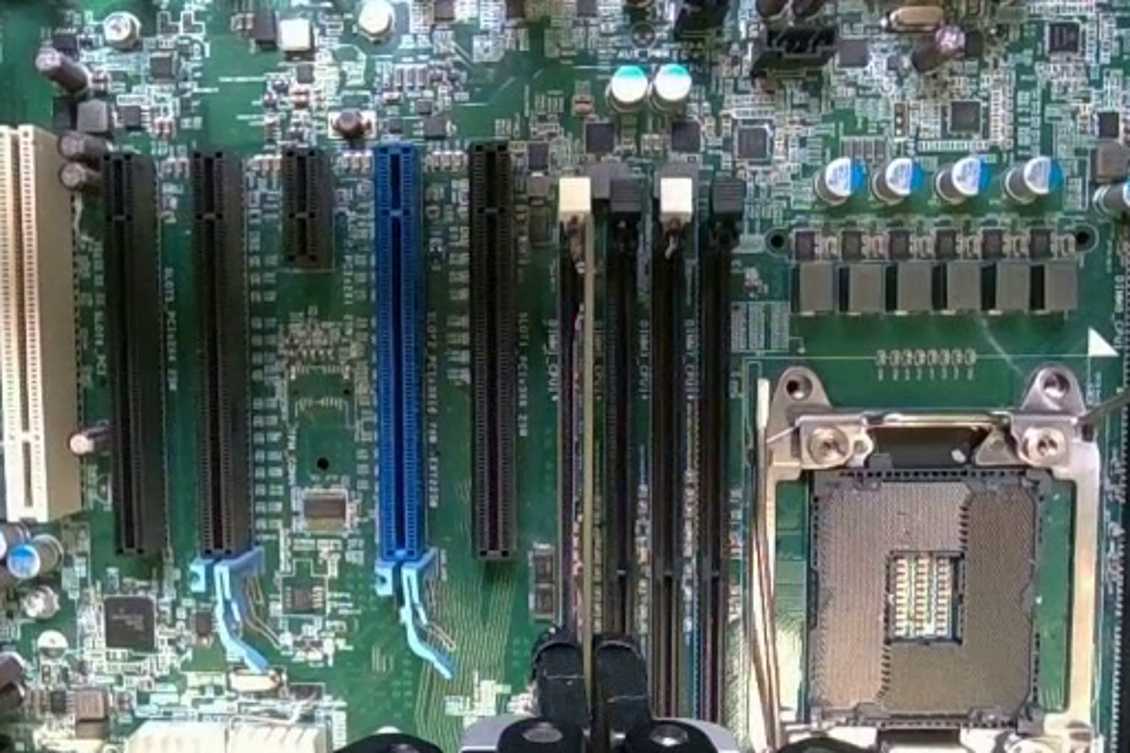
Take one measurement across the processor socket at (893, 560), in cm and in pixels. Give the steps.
Physical size ≈ 7.7 cm
Edge pixels: (752, 549), (1097, 577)
Size in the image = √((1097 − 752)² + (577 − 549)²) = 346 px
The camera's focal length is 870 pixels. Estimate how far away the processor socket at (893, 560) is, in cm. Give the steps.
Depth = focal length × physical size / size in the image = 870 × 7.7 / 346 = 19.4 cm
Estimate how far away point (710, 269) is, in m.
0.190
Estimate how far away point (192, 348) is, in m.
0.199
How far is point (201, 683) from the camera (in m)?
0.204
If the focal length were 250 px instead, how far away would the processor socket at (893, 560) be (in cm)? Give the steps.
Depth = focal length × physical size / size in the image = 250 × 7.7 / 346 = 5.6 cm
